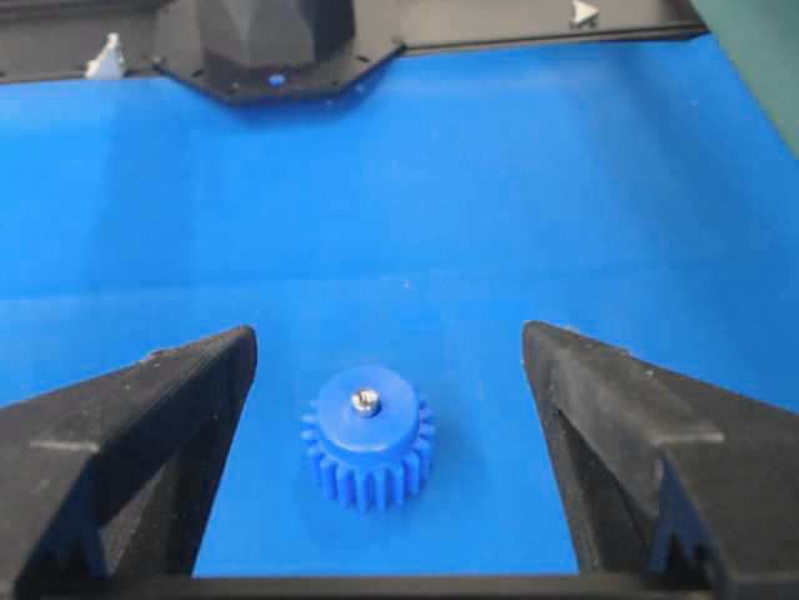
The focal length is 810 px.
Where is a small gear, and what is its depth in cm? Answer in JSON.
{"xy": [370, 431], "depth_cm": 37.1}
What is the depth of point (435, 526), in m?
0.385
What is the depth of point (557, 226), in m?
0.526
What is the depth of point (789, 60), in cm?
58.0
